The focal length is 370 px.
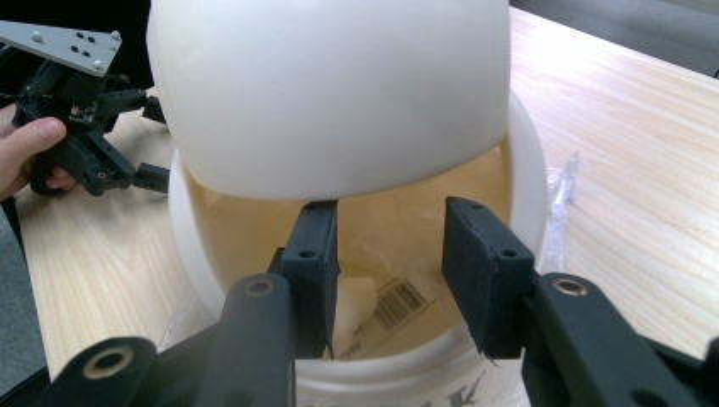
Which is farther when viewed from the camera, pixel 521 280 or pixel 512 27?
pixel 512 27

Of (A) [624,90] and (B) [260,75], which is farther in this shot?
(A) [624,90]

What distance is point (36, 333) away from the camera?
1042 millimetres

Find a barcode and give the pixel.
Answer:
(387, 307)

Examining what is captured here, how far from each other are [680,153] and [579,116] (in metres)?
0.085

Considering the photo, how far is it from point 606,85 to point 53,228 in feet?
1.802

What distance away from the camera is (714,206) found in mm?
279

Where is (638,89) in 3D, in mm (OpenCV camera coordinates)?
(282, -116, 367)

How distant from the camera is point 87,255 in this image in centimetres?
30.7

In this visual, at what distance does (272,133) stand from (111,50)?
0.280m

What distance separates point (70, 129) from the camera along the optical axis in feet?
0.932

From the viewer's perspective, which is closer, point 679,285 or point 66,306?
point 679,285

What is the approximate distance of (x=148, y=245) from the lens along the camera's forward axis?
12.11 inches

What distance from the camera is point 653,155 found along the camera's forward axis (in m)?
0.314

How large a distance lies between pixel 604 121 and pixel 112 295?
0.451 m

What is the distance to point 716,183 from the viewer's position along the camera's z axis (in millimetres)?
291

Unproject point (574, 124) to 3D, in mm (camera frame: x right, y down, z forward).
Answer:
(204, -75, 345)

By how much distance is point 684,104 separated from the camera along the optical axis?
0.348 meters
